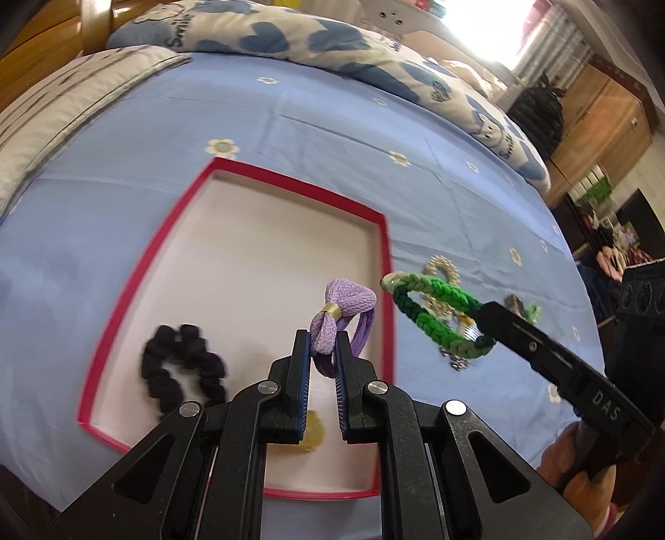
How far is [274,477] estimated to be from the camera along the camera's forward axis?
0.137m

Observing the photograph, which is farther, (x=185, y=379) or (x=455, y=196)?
(x=455, y=196)

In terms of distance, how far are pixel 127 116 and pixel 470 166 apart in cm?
81.8

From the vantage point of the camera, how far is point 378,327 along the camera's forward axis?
0.751 ft

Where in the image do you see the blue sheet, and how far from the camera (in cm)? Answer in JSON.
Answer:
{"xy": [332, 141], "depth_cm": 39.1}

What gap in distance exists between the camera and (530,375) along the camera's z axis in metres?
0.281

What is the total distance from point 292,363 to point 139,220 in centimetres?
22.1

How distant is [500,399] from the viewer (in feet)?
0.780

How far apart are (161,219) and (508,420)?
465 millimetres

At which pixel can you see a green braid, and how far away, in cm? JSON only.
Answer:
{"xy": [429, 318], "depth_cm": 15.3}

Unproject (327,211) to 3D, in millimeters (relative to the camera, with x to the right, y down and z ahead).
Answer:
(7, -73, 296)

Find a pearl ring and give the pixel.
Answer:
[445,267]

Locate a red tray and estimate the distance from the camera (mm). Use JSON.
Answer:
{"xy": [384, 266], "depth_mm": 261}

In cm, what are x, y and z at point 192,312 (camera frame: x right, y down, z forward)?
(-10.2, 3.1, 18.4)

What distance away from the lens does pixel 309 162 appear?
0.340 metres

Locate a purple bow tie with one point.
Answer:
(342, 312)

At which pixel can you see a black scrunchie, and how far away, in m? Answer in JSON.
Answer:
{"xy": [182, 366], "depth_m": 0.150}

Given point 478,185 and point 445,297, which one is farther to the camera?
point 478,185

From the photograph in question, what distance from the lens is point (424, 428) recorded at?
6.5 cm

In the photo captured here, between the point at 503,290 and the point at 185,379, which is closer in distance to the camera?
the point at 185,379

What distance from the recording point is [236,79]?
422mm

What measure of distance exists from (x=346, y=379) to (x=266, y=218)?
0.212 metres

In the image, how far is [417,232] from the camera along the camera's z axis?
0.342 m
